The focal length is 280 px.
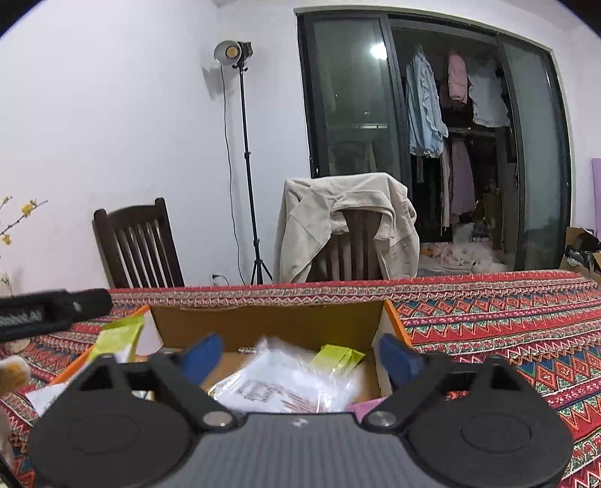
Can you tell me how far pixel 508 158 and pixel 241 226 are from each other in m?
3.375

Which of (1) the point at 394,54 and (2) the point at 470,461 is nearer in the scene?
(2) the point at 470,461

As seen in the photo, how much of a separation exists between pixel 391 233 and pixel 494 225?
10.129 feet

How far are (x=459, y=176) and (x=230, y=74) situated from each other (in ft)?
8.448

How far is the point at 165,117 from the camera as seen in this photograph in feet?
3.495

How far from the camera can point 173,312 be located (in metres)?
0.355

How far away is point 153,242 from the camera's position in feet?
3.305

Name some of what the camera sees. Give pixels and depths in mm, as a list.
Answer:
- red patterned cloth (488,323): 352 mm
- green packet (340,357): 292 mm

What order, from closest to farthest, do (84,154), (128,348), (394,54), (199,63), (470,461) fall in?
(470,461) < (128,348) < (84,154) < (199,63) < (394,54)

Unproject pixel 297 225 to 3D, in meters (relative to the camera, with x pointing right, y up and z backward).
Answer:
(-0.014, 0.179, -1.072)

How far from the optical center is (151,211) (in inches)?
39.37

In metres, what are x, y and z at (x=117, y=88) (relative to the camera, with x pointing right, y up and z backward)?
(-0.704, 0.704, -0.721)

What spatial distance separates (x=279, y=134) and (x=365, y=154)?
625mm

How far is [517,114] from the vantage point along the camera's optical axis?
4.708ft

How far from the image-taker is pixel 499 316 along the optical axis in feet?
1.192

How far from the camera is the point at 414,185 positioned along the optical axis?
9.239 feet

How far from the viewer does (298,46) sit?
58.91 inches

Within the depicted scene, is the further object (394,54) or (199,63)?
(394,54)
